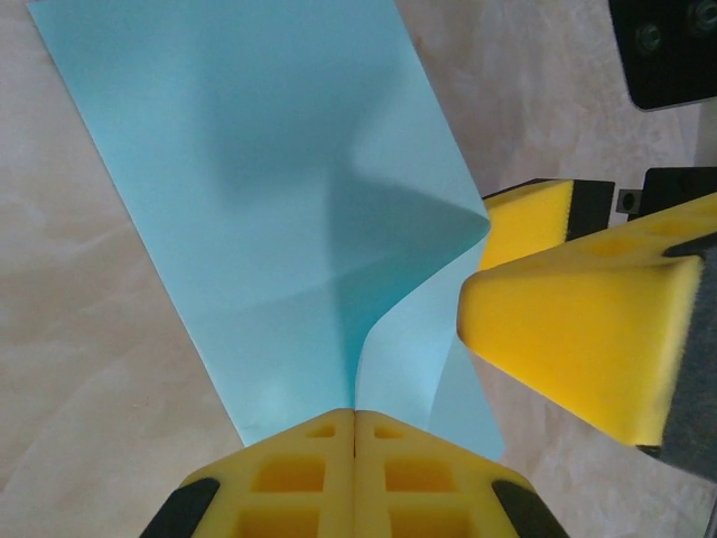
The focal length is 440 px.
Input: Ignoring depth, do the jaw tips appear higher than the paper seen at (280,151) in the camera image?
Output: no
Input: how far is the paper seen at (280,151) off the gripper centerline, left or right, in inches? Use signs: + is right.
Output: -0.8
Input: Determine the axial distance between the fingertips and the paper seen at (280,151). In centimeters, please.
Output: 5.9
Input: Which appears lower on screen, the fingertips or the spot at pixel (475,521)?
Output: the spot at pixel (475,521)
